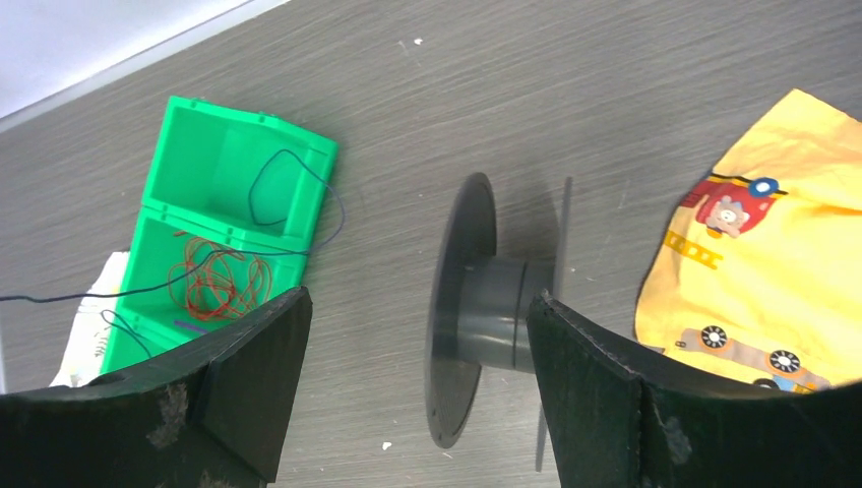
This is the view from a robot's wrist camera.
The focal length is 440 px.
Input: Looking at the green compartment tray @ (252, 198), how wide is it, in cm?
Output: Side to side, the width of the green compartment tray @ (252, 198) is about 11.9 cm.
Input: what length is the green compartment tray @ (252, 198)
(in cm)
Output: The estimated length of the green compartment tray @ (252, 198) is 18.7 cm.
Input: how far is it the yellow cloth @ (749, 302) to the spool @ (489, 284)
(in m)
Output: From the yellow cloth @ (749, 302) to the spool @ (489, 284) it is 0.210 m.
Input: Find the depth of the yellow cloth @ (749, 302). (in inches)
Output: The range from the camera to the yellow cloth @ (749, 302) is 13.1 in.
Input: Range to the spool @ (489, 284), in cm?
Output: In camera coordinates, the spool @ (489, 284) has a depth of 29.2 cm.
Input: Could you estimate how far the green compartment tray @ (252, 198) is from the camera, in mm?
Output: The green compartment tray @ (252, 198) lies at roughly 513 mm from the camera.
